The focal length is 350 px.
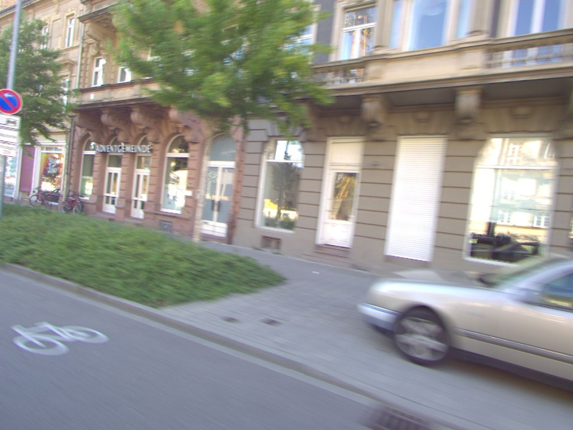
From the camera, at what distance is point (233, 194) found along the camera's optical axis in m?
12.9

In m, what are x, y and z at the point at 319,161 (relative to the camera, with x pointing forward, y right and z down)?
(11.29, 1.05, -1.63)

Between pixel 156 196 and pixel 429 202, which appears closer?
pixel 429 202

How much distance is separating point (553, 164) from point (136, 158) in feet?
51.3

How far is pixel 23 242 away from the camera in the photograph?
6905 millimetres

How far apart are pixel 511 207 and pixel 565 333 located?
6.52m

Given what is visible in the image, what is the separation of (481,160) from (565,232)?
8.08 ft

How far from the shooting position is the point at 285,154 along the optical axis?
1451cm

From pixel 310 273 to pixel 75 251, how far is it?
17.1 feet

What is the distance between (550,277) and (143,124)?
47.6 ft

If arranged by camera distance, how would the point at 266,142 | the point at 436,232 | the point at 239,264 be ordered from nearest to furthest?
the point at 239,264 < the point at 436,232 < the point at 266,142

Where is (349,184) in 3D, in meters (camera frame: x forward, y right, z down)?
(21.00, 3.70, -1.74)

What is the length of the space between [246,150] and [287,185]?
2760 mm

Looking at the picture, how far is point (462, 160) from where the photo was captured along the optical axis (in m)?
9.27

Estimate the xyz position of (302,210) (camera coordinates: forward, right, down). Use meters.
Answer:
(11.55, 0.51, -0.12)

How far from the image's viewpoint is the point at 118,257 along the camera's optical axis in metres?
5.95

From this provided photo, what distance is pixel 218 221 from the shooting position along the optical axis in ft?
45.2

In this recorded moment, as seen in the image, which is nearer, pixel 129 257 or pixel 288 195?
pixel 129 257

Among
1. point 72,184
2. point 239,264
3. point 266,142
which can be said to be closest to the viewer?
point 239,264

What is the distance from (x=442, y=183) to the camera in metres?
9.46

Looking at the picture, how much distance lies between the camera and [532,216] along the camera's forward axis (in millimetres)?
8809

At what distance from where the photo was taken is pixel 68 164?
61.6 ft

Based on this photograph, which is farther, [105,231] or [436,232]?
[436,232]
